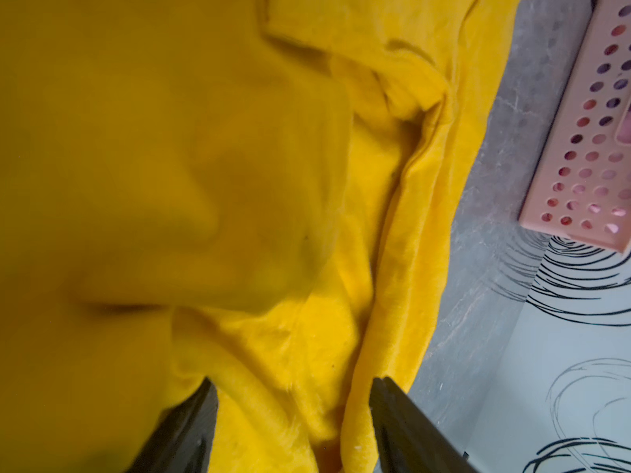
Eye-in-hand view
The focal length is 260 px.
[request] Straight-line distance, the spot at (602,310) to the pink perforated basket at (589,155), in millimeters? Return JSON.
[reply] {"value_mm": 376}
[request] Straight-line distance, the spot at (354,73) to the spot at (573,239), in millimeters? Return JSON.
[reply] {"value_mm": 312}
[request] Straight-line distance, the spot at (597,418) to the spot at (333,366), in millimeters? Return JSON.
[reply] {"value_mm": 651}
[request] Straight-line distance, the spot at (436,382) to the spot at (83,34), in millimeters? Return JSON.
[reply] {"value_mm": 371}
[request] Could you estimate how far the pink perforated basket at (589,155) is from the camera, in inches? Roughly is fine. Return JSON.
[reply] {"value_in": 11}
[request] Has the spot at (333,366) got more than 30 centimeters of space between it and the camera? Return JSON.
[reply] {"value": false}
